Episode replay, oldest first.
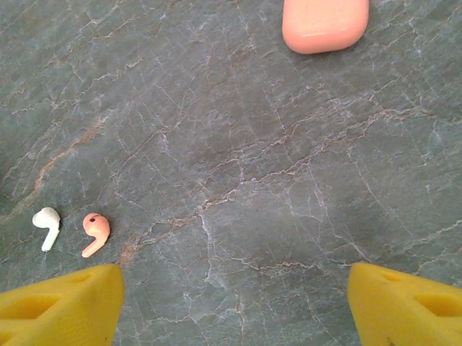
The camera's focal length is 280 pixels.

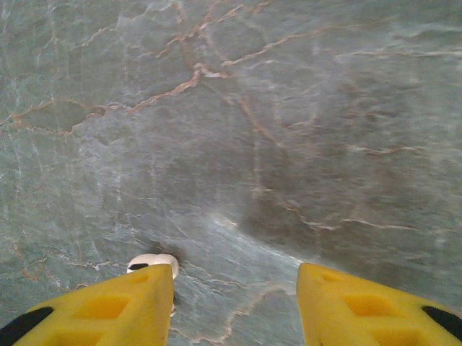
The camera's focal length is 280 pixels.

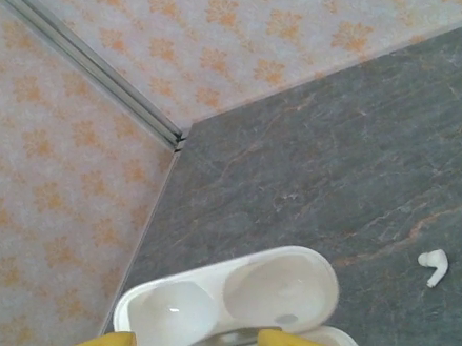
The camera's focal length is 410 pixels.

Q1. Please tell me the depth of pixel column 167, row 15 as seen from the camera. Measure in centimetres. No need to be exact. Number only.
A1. 65

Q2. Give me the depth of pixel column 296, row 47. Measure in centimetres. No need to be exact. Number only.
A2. 63

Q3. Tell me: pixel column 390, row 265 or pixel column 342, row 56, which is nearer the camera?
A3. pixel column 390, row 265

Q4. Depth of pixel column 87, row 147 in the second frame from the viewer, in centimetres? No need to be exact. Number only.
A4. 14

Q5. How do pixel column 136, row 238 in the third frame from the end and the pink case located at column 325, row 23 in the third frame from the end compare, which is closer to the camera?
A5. pink case located at column 325, row 23 in the third frame from the end

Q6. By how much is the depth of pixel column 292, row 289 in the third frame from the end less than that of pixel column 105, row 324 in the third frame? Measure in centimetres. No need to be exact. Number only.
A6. 49

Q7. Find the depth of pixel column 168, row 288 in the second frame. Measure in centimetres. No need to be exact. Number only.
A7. 9

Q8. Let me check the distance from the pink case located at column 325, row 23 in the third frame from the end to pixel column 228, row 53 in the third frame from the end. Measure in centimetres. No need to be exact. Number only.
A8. 6

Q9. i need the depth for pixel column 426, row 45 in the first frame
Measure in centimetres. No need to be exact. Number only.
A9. 14

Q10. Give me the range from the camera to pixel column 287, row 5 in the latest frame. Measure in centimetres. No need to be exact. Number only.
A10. 58

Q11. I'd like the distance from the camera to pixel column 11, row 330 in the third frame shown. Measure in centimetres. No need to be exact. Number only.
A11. 60

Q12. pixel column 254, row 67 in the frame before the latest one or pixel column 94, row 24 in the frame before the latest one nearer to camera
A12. pixel column 254, row 67 in the frame before the latest one

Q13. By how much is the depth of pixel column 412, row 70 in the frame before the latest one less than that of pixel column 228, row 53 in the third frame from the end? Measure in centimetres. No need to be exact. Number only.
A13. 10

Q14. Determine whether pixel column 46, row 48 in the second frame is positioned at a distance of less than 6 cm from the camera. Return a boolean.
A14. false

